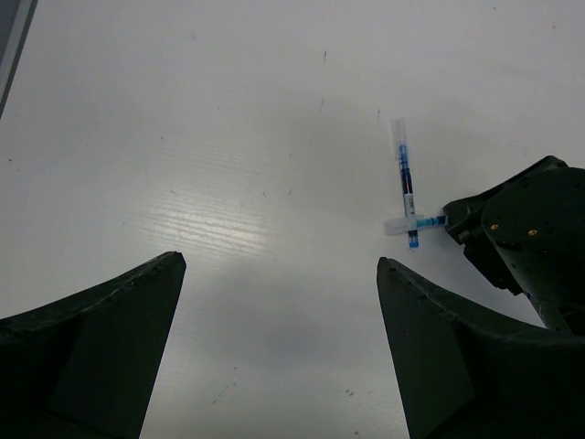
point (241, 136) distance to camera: 37 centimetres
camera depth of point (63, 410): 7 centimetres
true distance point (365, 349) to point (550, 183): 25 centimetres
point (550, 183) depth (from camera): 18 centimetres
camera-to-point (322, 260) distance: 37 centimetres
